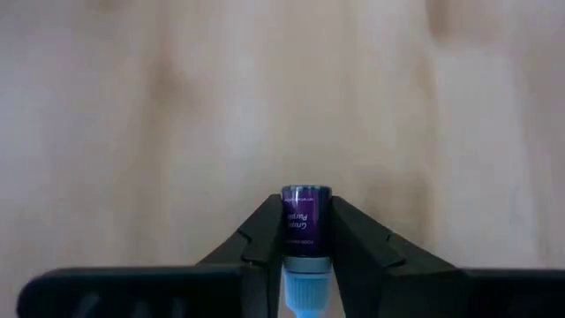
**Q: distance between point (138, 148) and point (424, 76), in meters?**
0.131 meters

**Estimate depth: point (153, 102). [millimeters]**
116 millimeters

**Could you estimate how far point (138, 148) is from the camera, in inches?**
4.4 inches

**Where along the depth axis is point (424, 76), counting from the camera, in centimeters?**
13.5 centimeters

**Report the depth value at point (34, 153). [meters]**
0.107 meters

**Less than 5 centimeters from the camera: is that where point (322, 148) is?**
no

